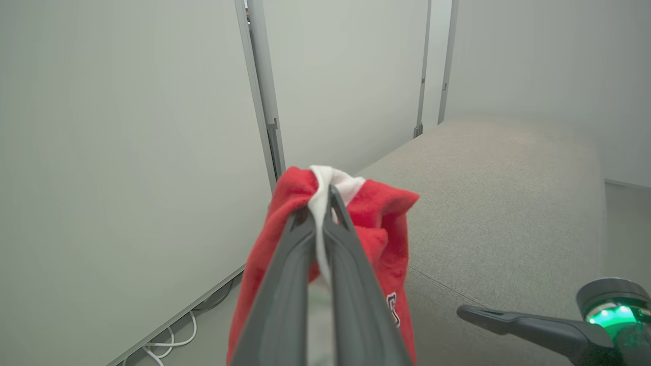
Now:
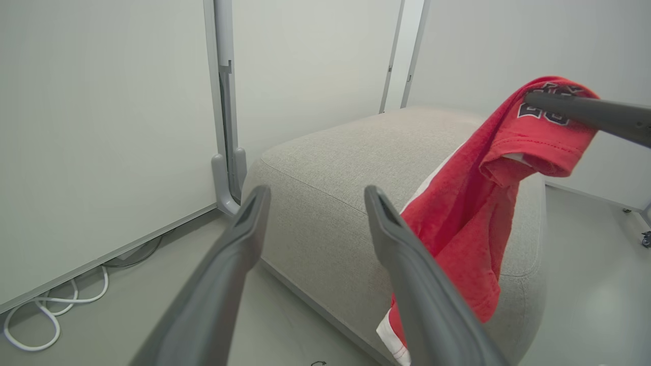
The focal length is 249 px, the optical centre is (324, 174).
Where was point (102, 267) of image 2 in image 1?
[190, 311]
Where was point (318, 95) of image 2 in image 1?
[355, 125]
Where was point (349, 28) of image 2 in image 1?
[377, 55]
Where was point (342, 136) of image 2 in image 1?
[387, 180]
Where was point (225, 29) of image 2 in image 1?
[269, 93]
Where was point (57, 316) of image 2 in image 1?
[161, 358]
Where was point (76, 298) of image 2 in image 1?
[173, 341]
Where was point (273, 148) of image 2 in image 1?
hidden
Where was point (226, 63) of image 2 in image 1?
[272, 121]
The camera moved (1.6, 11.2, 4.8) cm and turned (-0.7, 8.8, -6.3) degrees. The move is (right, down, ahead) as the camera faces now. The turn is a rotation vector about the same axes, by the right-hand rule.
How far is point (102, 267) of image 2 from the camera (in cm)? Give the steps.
In image 1: (190, 311)
Lens distortion: too large to triangulate
Depth ≈ 61.8 cm
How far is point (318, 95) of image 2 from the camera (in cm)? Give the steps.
In image 1: (355, 125)
Lens distortion: small
Without the rotation = (355, 125) rotated by (0.7, -8.8, 6.3) degrees = (322, 124)
Shift in y = 124 − 95 = 29 px
Pixels from centre = 124 − 174 = -50 px
Depth = (focal length × move down − pixels from centre × move ahead) / shift = (249 × 11.2 − (-50) × 4.8) / 29 = (2788.8 − (-240)) / 29 = 3028.8 / 29 = 104.4 cm
